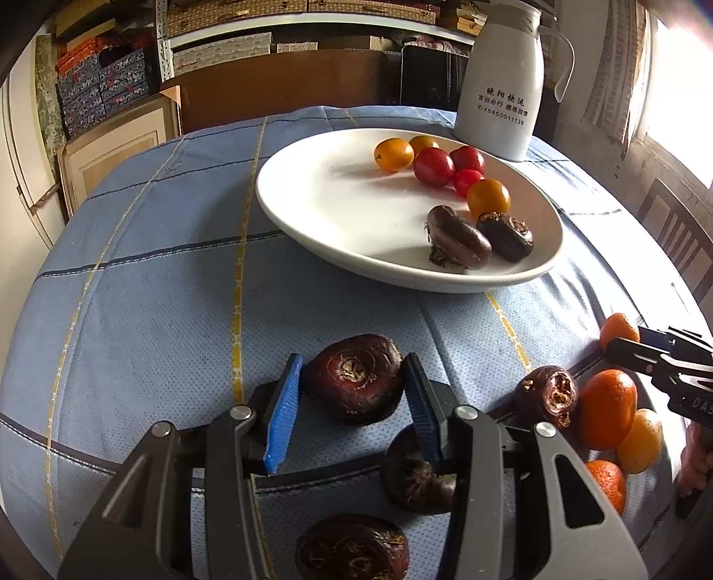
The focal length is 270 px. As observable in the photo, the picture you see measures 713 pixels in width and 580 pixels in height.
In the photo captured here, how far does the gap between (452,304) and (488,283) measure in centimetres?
4.0

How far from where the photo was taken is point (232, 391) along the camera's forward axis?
121mm

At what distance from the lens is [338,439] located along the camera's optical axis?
0.110 metres

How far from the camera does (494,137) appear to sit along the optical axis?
13.34 inches

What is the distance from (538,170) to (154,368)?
55.1 centimetres

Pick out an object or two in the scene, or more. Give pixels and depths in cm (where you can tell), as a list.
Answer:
- white jug (501, 85): 27.4 cm
- white plate (312, 209): 20.1 cm
- dark water chestnut (354, 377)
- chair (677, 231)

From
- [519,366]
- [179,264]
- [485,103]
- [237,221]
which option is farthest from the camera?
[485,103]

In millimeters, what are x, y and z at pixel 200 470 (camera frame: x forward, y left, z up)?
(91, 69, -80)

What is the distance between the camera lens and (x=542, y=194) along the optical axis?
203 mm

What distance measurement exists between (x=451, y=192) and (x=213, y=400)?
25.5 cm

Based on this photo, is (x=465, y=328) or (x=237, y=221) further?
(x=237, y=221)

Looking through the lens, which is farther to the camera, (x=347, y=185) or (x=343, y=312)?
(x=347, y=185)

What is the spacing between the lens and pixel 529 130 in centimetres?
31.9

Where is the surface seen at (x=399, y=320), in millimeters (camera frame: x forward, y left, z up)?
(153, -27, -15)

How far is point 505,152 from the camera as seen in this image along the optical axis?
35.1 centimetres

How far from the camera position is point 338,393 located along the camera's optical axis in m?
0.101

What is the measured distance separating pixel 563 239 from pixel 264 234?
0.224 meters

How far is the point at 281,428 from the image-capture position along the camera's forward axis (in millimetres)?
78
